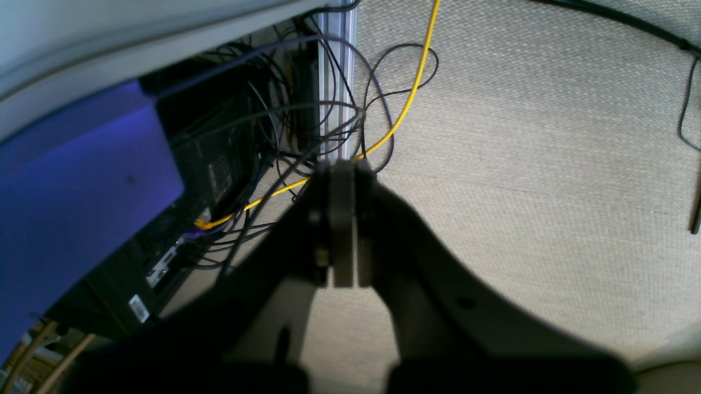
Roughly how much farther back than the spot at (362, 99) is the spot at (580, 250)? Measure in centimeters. 11.9 cm.
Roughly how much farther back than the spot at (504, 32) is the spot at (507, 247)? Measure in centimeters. 25.6 cm.
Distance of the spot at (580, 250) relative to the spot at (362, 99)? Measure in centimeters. 61.6 cm.
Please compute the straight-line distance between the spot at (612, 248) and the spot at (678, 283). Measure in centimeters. 21.6 cm.
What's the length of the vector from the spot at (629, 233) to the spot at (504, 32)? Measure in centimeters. 53.0 cm.
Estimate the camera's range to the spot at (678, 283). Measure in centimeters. 71.0 cm.
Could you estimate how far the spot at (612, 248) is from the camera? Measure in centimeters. 68.0 cm.
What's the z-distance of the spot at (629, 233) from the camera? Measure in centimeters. 64.9 cm.
